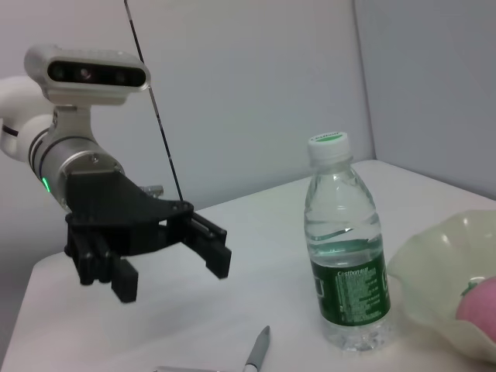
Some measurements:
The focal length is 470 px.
**If this photo were flipped left to right, which half would the bottle seen at (343, 236) appear in, right or left?**
left

**Should the camera pan right to bring the bottle seen at (343, 236) to the centre of the shot?**
yes

